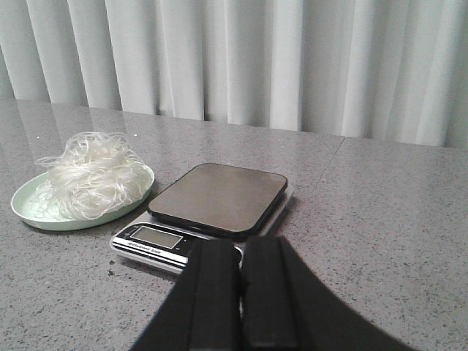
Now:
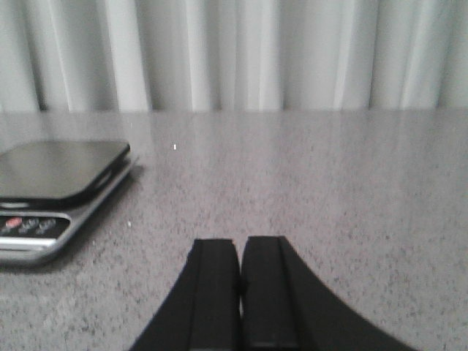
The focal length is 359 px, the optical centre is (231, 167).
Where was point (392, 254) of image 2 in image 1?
out of view
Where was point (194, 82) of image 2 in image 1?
[348, 106]
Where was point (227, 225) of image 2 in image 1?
[379, 286]
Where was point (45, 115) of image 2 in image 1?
[209, 123]
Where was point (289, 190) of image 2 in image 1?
[449, 257]
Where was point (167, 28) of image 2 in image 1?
[330, 51]
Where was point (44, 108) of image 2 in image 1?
[208, 116]
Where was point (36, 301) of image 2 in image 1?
hidden
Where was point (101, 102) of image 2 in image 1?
[255, 115]
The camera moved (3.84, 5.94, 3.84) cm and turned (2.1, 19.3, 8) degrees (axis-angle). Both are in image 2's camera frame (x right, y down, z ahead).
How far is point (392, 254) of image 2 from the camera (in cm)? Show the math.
Match in image 1: out of view, so can't triangulate
Depth by eye ≈ 27.9 cm
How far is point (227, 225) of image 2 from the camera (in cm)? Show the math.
Match in image 1: (379, 286)
Lens distortion: small
Without the rotation = (379, 286) rotated by (-2.1, -19.3, -8) degrees = (266, 278)
Disparity in y = 278 - 225 = 53 px
Pixels from centre = 278 - 167 = 111 px
Depth = (focal length · move down - pixels from centre · move ahead) / disparity = (359 · 5.94 - 111 · 3.84) / 53 = (2132.46 - 426.24) / 53 = 1706.22 / 53 = 32.2 cm
